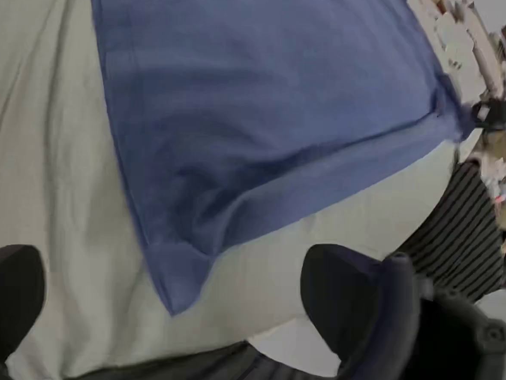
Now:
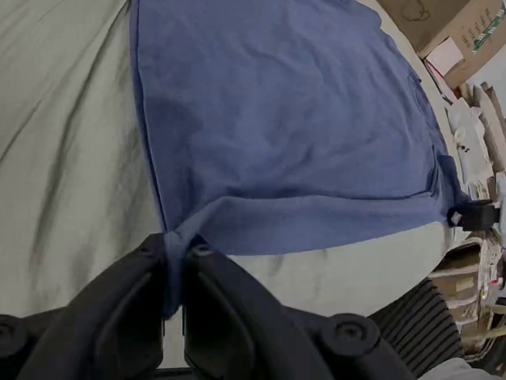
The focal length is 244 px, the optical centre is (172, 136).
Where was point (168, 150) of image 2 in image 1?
[174, 118]
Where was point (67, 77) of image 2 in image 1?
[33, 60]
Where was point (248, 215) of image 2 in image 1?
[276, 173]
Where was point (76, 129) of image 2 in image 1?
[59, 122]
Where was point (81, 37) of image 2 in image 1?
[37, 8]
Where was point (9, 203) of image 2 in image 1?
[10, 231]
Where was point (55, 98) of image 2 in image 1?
[25, 90]
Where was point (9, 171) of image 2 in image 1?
out of view
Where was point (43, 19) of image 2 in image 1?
out of view
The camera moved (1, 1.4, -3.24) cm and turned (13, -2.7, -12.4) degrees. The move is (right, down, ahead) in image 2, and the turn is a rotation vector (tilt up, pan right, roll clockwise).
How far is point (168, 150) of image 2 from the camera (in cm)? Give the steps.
In image 1: (174, 118)
Lens distortion: small
With the camera's turn undone = (174, 118) rotated by (-13, 2.7, 12.4) degrees = (183, 175)
Shift in y = 175 - 150 = 25 px
Pixels from centre = 175 - 136 = 39 px
Depth = (focal length × move down - pixels from centre × move ahead) / shift = (244 × 1.4 - 39 × (-3.24)) / 25 = (341.6 - (-126.36)) / 25 = 467.96 / 25 = 18.7 cm
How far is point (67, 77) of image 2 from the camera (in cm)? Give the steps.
In image 1: (33, 60)
Lens distortion: too large to triangulate
Depth by eye ≈ 19.1 cm
